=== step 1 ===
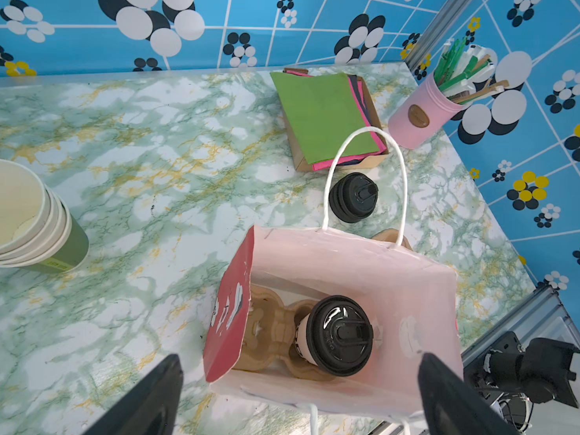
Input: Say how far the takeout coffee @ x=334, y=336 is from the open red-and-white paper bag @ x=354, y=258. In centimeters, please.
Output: About 9.7 cm
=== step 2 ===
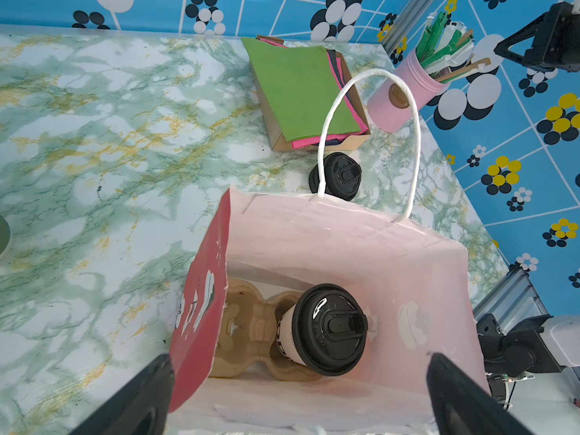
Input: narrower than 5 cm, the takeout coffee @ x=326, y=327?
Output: No
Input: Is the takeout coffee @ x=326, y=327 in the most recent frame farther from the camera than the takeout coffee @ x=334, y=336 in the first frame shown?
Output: No
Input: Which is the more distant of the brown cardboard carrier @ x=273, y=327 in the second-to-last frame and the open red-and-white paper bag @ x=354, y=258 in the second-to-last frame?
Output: The brown cardboard carrier
